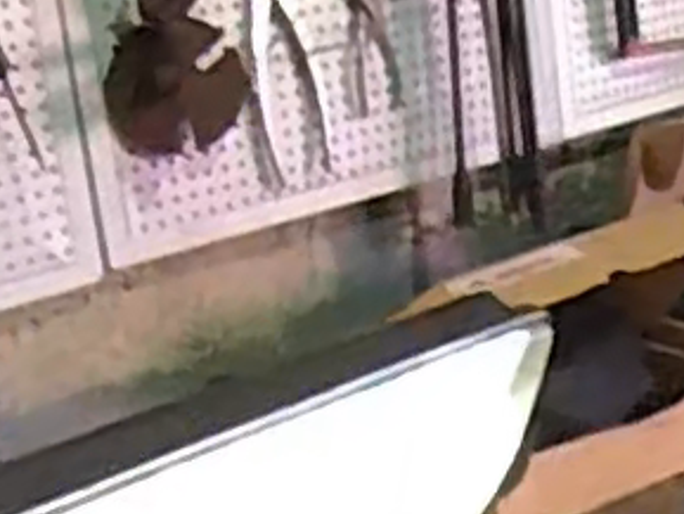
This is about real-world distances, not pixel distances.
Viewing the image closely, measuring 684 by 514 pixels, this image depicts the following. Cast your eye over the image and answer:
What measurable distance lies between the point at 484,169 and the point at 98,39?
388mm

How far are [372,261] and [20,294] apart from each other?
361 mm

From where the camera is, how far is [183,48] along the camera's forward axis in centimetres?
108.0

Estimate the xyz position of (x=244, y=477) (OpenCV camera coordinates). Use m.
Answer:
(-0.035, 0.080, 0.504)

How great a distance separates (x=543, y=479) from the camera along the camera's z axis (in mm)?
1134

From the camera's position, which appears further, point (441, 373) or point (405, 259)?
point (405, 259)

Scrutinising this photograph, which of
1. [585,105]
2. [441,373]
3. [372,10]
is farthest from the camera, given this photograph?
[585,105]

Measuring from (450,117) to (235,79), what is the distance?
23.5cm

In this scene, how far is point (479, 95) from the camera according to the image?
1264 millimetres

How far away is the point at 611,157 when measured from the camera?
1.45m

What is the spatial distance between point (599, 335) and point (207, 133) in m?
0.40

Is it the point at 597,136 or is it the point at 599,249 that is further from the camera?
the point at 597,136

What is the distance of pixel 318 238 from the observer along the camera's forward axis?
125.4 cm

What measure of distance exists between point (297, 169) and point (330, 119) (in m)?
0.06

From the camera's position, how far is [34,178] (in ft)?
3.45

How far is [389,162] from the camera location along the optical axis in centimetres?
124.5

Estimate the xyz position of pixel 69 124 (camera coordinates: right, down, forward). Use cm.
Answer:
(-21.1, -10.2, 106.6)

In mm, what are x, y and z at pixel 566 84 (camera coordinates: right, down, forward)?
(223, -171, 1371)

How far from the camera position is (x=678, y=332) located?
1.25m

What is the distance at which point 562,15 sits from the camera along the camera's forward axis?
136.0 cm

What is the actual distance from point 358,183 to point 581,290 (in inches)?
9.29

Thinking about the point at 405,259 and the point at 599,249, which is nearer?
the point at 599,249

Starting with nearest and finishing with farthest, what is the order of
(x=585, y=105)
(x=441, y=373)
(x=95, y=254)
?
(x=441, y=373) < (x=95, y=254) < (x=585, y=105)
